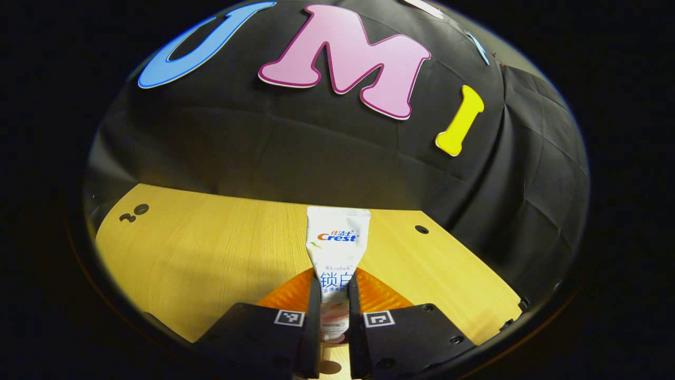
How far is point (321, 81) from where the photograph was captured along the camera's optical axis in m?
0.263

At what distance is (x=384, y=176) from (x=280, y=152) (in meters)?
0.294

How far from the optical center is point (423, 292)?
0.252m

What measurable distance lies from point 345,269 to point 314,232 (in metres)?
0.042

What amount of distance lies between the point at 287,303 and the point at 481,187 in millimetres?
908

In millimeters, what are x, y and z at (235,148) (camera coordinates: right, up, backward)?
(-222, 116, -310)

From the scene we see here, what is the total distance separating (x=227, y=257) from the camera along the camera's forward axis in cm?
22.7

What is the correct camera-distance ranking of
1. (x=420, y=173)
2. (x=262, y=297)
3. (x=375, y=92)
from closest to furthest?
(x=262, y=297) < (x=375, y=92) < (x=420, y=173)

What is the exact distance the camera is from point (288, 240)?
0.327m

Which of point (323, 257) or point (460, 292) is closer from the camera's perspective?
point (323, 257)

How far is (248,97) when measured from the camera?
9.73 inches

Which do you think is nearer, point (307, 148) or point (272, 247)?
point (272, 247)

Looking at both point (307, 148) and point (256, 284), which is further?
point (307, 148)

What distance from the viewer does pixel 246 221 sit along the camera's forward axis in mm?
335

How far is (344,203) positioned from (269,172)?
0.793 ft

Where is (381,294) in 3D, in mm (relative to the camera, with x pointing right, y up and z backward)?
(31, -78, -94)

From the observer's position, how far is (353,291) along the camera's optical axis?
0.101 meters

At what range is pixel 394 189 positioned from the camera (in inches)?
20.45

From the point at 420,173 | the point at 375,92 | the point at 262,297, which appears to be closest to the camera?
the point at 262,297

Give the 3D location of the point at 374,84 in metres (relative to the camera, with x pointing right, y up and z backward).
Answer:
(0.082, 0.273, -0.287)

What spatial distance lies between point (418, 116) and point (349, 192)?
0.314 metres

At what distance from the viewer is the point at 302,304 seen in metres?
0.082

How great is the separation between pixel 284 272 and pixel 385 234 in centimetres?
29.8
